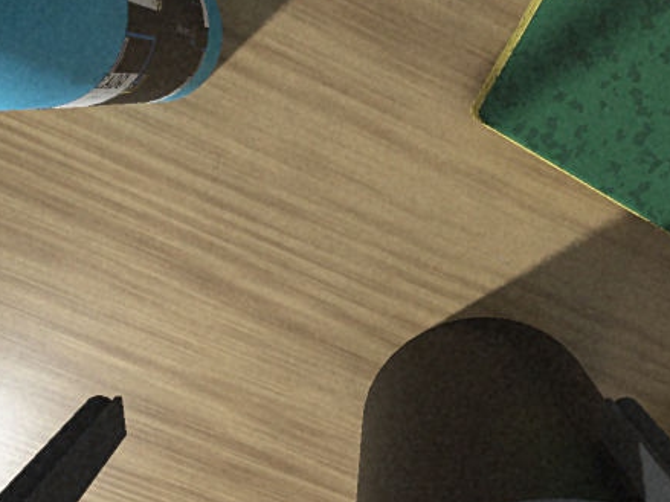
the bottle near (x=49, y=17) camera depth - 0.105 m
camera-to-spot at (x=31, y=112) distance - 0.203 m
spatial distance the spot at (x=626, y=38) to the bottle near (x=49, y=17) - 0.133 m
depth order the spot at (x=186, y=449) vs the spot at (x=483, y=167) - farther - the spot at (x=186, y=449)
nearest pick (the spot at (x=431, y=392), the spot at (x=591, y=278)) - the spot at (x=431, y=392)
